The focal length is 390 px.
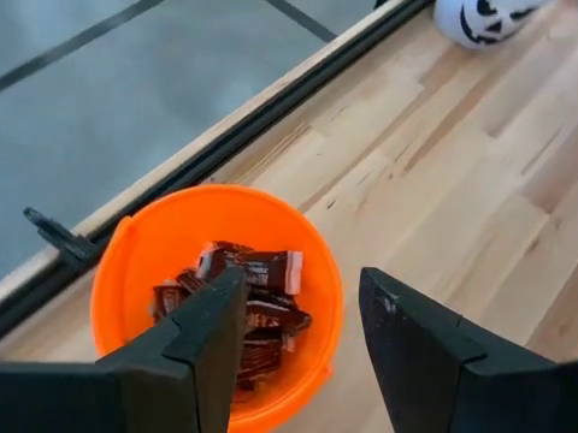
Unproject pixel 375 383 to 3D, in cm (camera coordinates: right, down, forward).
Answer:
(7.1, 13.8, 32.3)

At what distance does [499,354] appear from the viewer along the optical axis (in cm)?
6.3

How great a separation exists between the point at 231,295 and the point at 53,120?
65.73 inches

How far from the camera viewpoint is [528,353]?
6.4 cm

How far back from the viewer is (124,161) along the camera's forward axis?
1.386m

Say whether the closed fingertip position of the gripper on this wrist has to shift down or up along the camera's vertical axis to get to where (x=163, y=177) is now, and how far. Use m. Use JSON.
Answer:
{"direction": "up", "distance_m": 0.059}

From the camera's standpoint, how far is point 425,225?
39.3 cm

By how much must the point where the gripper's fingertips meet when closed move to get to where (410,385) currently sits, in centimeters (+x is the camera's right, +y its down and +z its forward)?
(1.9, 1.3, -3.3)

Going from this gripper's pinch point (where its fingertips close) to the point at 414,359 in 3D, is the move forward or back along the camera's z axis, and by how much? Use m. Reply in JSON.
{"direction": "back", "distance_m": 0.035}

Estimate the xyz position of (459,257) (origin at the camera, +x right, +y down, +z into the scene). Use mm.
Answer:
(164, 40, 381)

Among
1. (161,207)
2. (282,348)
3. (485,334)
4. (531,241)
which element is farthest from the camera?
(531,241)

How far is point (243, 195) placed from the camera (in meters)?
0.262

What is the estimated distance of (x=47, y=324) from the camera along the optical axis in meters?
0.317

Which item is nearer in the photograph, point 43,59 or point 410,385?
point 410,385

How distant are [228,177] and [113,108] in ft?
4.307

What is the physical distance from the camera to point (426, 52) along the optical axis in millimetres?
505

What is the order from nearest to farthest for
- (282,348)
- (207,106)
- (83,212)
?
1. (282,348)
2. (83,212)
3. (207,106)

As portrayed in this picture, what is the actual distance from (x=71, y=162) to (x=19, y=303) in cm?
122.3

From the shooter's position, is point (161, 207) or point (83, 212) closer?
point (161, 207)

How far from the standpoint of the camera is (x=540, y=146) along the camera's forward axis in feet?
1.487

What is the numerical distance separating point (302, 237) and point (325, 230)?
0.123 meters

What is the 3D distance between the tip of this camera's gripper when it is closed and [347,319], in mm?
250

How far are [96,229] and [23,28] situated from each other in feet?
6.055

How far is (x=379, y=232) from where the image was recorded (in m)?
0.385

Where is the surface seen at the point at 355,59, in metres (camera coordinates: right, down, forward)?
(0.081, -0.193, 0.482)

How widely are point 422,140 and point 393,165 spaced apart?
0.052 meters
